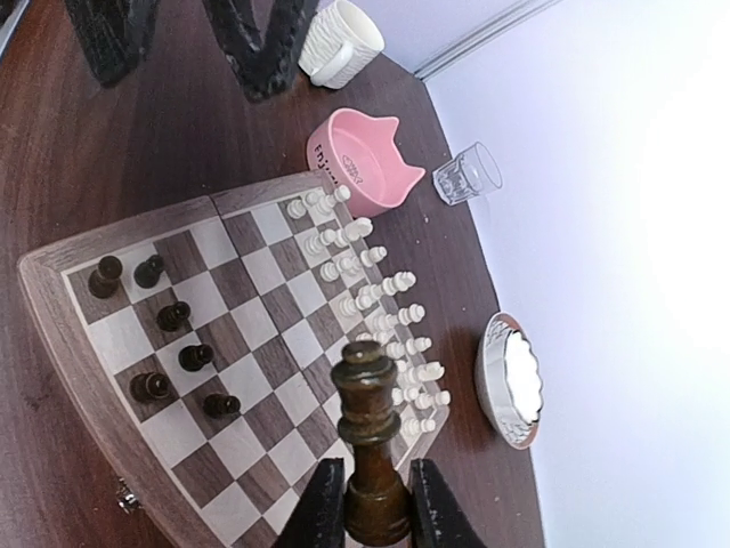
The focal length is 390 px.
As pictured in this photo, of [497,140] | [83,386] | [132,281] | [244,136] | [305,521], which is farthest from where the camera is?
[497,140]

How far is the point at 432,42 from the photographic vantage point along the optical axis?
729 millimetres

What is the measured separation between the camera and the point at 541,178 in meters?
0.638

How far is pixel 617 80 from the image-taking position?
0.541m

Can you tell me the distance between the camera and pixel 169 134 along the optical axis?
0.894 ft

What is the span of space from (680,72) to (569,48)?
0.222 metres

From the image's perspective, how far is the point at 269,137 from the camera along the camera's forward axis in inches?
14.22

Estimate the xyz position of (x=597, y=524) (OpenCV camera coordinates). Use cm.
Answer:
(40.6, 45.5, 50.9)

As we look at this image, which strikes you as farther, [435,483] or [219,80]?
[219,80]

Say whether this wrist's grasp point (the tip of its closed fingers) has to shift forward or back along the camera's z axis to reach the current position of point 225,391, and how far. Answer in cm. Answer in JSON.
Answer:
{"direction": "forward", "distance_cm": 13.0}

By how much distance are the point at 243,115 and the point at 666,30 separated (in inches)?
29.09

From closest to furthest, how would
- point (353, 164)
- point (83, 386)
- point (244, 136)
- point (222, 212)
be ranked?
point (83, 386)
point (222, 212)
point (244, 136)
point (353, 164)

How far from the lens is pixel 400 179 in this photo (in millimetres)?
457

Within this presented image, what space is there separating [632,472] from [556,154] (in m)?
0.574

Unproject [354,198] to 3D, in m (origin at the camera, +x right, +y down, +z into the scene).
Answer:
(-0.017, -0.073, 0.384)

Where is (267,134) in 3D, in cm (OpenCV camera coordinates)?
(-10.3, -13.6, 36.1)

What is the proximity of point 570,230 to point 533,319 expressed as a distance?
168 millimetres

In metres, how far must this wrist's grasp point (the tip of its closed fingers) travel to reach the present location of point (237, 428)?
0.158

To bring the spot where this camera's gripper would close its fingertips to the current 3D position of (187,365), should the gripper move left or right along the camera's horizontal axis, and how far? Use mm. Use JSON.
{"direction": "left", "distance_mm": 108}

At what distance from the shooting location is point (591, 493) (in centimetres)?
52.7

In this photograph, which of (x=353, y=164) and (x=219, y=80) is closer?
(x=219, y=80)

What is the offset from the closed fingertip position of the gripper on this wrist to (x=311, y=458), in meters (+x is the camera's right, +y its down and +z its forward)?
(-0.043, 0.078, 0.158)

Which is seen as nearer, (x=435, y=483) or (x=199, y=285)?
(x=435, y=483)

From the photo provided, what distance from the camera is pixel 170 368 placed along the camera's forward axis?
0.200 meters

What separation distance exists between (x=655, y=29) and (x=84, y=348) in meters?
0.894

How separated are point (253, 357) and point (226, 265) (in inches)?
2.57

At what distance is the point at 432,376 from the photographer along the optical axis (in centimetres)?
33.9
